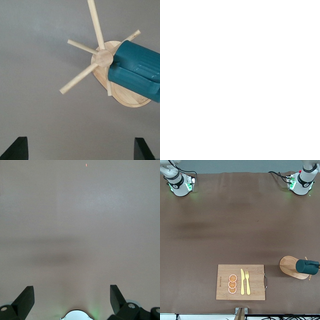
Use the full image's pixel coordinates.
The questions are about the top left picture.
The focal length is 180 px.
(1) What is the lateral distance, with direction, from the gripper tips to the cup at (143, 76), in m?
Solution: right by 0.088 m
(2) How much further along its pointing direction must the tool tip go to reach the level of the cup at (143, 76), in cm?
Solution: around 11.5 cm
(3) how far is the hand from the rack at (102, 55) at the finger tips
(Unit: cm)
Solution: around 12.6 cm
